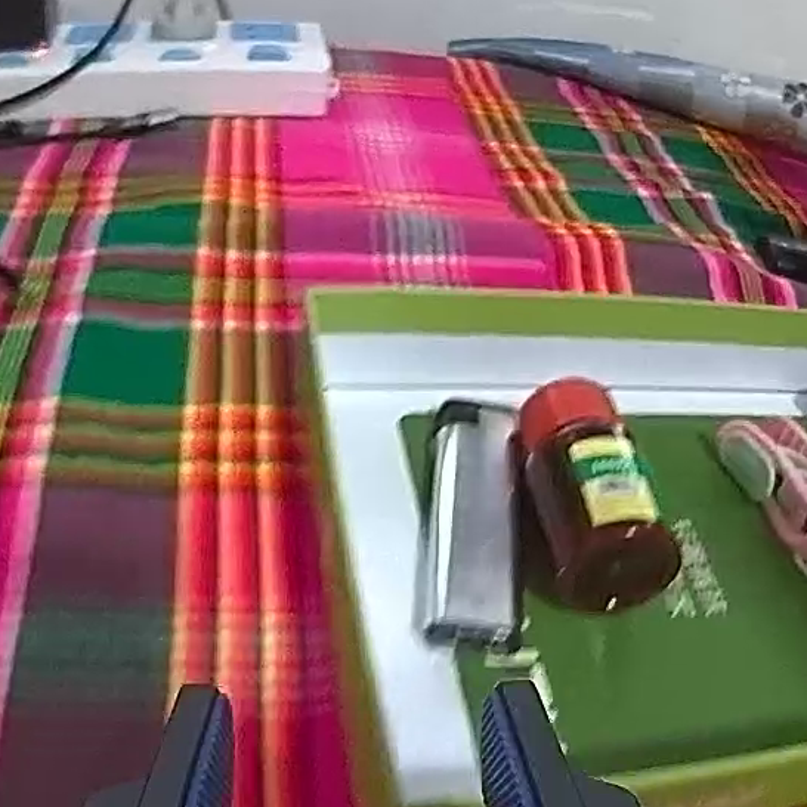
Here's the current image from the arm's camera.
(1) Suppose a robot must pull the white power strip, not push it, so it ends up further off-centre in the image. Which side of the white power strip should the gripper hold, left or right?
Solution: left
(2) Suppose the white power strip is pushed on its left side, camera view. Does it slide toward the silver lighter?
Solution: yes
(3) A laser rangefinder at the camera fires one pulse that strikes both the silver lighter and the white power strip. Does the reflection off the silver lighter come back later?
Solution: no
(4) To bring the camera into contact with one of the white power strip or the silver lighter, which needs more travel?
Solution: the white power strip
